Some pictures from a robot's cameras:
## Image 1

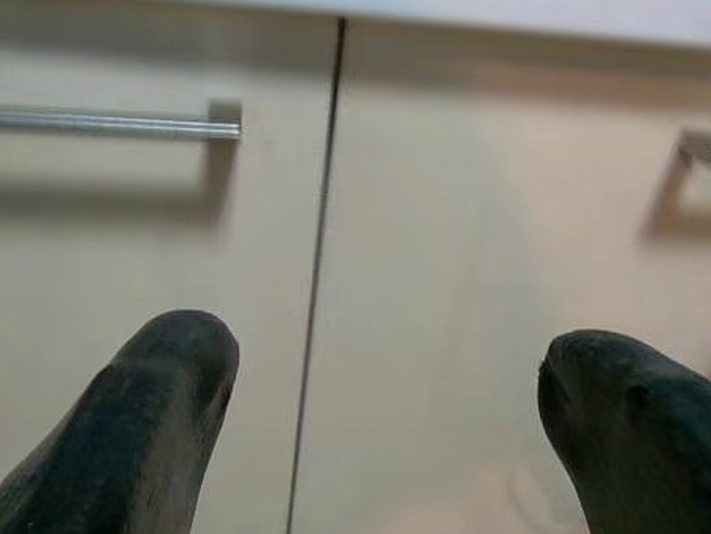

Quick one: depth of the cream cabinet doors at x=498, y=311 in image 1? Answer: ~44.8 cm
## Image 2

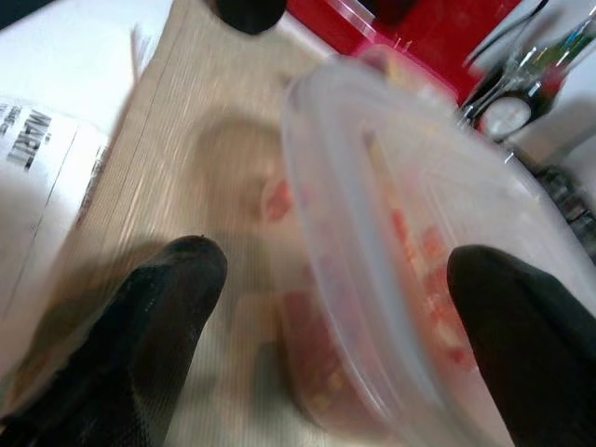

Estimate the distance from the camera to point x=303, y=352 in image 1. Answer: ~44.5 cm
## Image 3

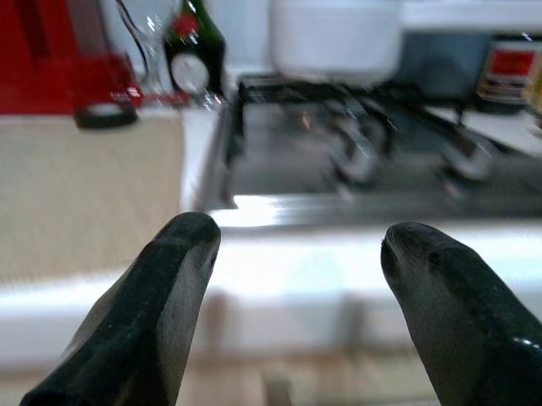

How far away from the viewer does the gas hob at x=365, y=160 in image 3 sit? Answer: ~22.1 cm
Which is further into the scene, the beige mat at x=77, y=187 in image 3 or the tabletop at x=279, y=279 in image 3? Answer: the beige mat
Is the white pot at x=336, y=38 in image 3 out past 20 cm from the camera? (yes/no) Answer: yes
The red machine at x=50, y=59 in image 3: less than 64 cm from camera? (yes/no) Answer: yes
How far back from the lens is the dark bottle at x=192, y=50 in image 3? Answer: ~52.1 cm
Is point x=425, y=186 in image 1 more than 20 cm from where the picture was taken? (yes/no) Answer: yes
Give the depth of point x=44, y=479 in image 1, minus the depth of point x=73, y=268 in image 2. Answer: -4.0 cm
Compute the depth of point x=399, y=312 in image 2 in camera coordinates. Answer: ~8.9 cm
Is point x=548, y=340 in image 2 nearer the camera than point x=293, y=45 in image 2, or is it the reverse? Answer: point x=548, y=340 in image 2
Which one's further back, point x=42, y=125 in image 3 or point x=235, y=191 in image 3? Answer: point x=42, y=125 in image 3
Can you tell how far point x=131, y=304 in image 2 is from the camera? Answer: ~6.5 cm
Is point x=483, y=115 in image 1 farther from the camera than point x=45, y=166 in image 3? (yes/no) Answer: yes
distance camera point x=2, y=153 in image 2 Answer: ~10.6 cm
